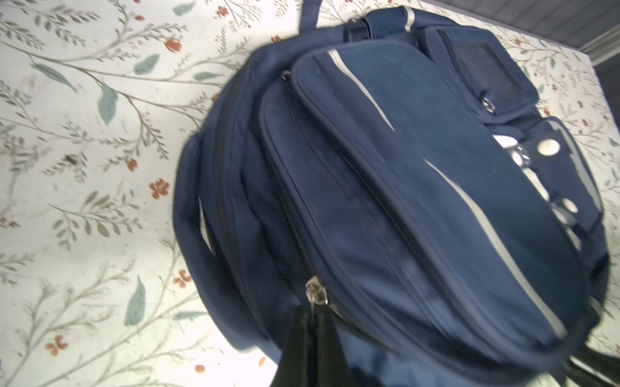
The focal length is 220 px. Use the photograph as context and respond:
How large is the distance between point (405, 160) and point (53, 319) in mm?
270

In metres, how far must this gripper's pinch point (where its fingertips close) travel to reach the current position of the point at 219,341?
0.136

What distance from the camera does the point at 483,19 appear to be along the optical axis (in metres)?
0.414

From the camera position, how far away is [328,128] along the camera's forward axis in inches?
5.22

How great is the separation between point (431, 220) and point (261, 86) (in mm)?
138

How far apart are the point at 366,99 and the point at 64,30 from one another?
0.292 m

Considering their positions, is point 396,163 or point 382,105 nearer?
point 396,163

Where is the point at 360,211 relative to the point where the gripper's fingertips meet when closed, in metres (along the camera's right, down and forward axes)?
(0.027, -0.042, 0.023)

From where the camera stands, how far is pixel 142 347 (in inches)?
6.72

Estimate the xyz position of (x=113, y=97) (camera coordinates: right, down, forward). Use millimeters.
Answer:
(-187, -85, 206)

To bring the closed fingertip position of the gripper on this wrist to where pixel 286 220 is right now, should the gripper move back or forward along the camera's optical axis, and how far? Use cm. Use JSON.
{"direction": "forward", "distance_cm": 3.1}

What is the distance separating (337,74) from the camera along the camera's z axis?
0.162 m

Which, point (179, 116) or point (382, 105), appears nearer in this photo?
point (382, 105)

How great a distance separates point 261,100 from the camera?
0.488 ft

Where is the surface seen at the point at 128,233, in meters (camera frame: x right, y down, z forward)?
(-0.155, 0.032, 0.185)

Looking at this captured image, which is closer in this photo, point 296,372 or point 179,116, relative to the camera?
point 296,372

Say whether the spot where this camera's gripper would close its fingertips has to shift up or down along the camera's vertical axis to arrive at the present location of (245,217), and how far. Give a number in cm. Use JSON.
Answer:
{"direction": "up", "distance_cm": 3.7}

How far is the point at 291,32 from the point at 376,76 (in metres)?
0.167

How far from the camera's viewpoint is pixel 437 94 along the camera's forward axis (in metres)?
0.188

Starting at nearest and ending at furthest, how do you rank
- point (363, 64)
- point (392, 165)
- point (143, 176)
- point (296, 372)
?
point (296, 372), point (392, 165), point (363, 64), point (143, 176)

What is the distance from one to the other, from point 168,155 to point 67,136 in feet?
0.259

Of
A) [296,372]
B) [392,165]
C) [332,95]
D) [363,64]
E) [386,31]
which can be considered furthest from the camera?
[386,31]

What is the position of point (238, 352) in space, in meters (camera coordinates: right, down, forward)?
(-0.062, 0.128, 0.186)

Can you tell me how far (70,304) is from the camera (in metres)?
0.165

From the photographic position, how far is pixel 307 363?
0.219 ft

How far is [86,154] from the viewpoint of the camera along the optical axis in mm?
190

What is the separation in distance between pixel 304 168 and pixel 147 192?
160mm
